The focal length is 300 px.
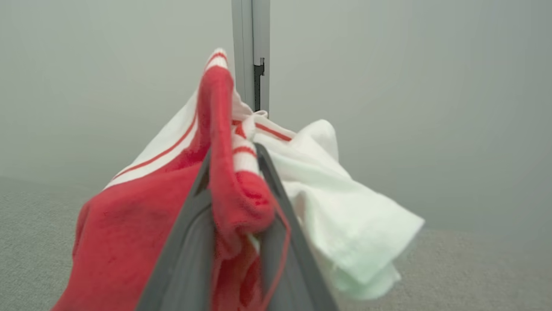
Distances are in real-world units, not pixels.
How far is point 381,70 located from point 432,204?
297 mm

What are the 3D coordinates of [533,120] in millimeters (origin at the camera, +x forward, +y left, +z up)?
(522, -426, 58)

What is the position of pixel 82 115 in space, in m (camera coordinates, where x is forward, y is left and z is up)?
(0.662, 0.470, 0.096)

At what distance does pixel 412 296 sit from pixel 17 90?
35.62 inches

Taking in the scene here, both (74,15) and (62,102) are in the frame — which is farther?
(62,102)

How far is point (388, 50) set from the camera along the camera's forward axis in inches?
19.80

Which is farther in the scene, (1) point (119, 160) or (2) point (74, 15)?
(1) point (119, 160)

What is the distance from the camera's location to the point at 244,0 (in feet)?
1.634

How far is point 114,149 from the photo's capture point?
0.696 metres

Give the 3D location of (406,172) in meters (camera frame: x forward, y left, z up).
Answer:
(0.607, -0.250, -0.032)

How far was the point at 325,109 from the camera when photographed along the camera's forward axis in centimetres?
57.1

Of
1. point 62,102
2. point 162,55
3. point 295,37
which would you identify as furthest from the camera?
point 62,102

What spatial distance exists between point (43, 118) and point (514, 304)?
93.0 centimetres

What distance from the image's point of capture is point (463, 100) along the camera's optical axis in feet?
1.717

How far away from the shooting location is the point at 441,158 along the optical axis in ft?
1.903

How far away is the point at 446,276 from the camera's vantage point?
1.001ft

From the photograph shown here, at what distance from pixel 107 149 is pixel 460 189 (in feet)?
2.572

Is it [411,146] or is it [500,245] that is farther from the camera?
[411,146]

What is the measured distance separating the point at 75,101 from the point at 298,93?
529 mm

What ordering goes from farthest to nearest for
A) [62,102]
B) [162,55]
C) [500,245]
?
[62,102], [162,55], [500,245]

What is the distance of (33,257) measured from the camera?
28.4 cm

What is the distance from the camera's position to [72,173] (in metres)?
0.759

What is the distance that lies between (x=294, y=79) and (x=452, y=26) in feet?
0.851
